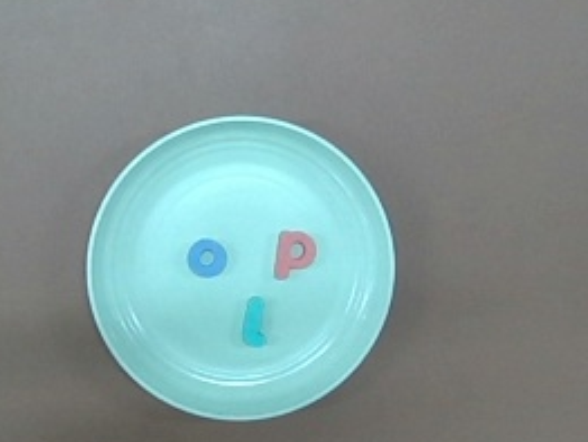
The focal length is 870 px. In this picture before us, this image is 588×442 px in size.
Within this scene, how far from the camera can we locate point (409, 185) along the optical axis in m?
0.593

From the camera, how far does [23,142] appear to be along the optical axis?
1.818 feet

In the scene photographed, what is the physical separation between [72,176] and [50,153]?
0.067 feet

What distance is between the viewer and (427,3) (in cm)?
58.2

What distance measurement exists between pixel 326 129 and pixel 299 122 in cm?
1.9

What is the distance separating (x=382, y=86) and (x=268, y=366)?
0.202 m

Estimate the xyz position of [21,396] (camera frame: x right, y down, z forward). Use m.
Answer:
(-0.183, 0.117, 0.570)

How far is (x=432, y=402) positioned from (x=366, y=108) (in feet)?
0.684

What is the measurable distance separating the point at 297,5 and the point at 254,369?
24.1 cm

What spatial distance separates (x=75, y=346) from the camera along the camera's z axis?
1.876 feet

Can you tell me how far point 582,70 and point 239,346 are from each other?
298mm

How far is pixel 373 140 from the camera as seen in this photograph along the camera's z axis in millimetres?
587

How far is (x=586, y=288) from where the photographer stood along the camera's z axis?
0.618m

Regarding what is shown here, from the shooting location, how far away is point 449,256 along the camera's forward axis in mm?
602

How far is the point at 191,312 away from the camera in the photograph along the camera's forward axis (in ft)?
1.887

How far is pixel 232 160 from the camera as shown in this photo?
22.40 inches

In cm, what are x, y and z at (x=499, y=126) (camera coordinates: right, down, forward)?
(13.8, -6.3, 59.8)

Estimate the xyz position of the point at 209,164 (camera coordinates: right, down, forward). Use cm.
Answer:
(-5.6, -3.6, 56.7)
